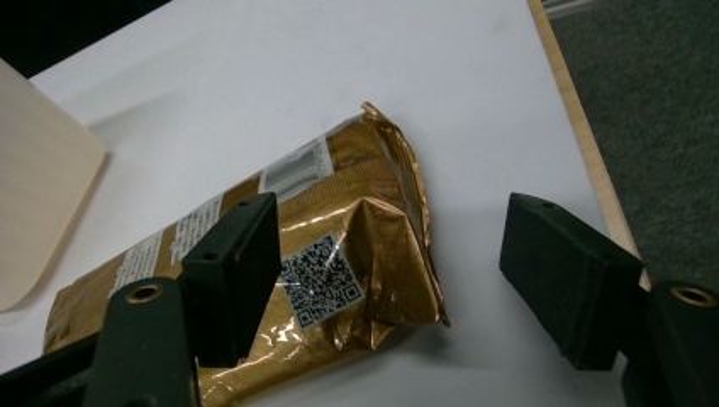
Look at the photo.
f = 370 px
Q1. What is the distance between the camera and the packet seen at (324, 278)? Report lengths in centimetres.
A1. 11.3

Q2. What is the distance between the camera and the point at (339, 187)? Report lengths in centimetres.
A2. 12.4

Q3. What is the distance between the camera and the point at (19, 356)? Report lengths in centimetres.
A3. 19.5

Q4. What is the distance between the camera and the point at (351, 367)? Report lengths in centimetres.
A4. 11.8

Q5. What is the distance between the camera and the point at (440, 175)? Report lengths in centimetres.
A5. 14.2

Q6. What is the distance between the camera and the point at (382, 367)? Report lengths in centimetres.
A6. 11.4

